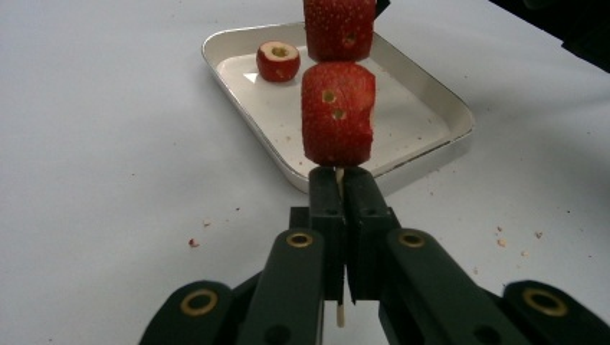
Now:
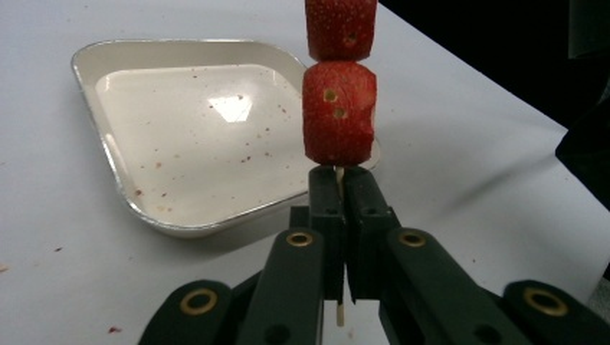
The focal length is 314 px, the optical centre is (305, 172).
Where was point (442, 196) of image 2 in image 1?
[528, 155]
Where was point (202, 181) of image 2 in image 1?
hidden
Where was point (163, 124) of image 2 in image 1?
[279, 103]
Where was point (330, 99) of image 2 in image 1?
moved
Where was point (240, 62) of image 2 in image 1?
hidden
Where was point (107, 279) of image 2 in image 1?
[279, 231]
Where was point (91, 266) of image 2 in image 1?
[264, 221]
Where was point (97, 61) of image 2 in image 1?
[214, 50]
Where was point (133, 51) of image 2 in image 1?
[239, 38]
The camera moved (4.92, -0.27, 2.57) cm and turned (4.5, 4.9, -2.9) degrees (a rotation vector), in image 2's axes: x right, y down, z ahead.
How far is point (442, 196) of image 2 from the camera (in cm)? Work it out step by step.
Match in image 1: (528, 155)
Lens distortion: small
Corrected for the turn = (528, 155) rotated by (-4.5, -4.9, 2.9) degrees = (490, 190)
Parallax in x = 490 − 442 = 48 px
Pixels from centre = 490 − 305 = 185 px
Depth = (focal length × move right − pixels from centre × move ahead) / parallax = (314 × 4.92 − 185 × 2.57) / 48 = (1544.88 − 475.45) / 48 = 1069.43 / 48 = 22.3 cm
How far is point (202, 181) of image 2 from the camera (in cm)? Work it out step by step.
Match in image 1: hidden, so can't triangulate
Depth ≈ 15.9 cm
